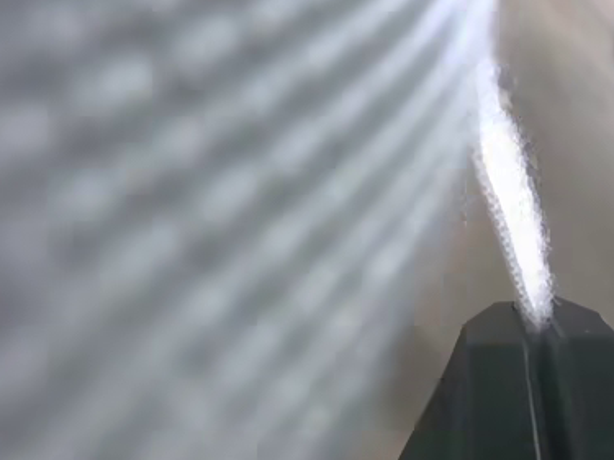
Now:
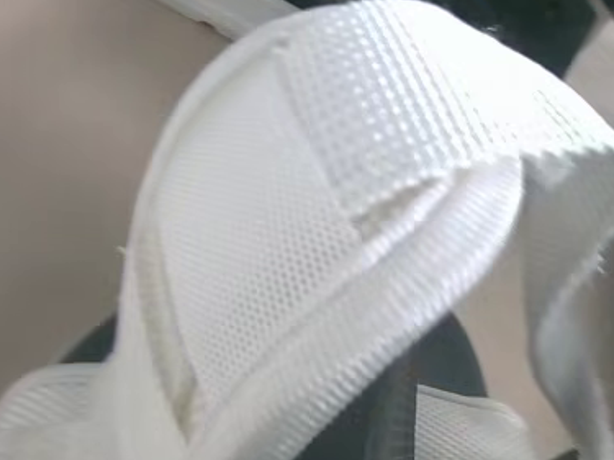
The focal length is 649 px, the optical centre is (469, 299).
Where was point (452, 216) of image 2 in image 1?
moved
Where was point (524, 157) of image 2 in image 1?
moved
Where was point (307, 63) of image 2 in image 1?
out of view
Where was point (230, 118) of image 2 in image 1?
out of view
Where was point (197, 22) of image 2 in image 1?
out of view
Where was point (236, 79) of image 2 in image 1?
out of view
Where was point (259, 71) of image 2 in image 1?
out of view
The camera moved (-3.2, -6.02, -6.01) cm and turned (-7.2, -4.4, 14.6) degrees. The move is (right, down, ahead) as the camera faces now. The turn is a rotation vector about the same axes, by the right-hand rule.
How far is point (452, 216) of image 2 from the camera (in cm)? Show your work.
Same point in image 1: it moved, so can't triangulate
Depth ≈ 5.8 cm
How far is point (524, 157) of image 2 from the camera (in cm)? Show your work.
Same point in image 1: it moved, so can't triangulate
Depth ≈ 6.3 cm
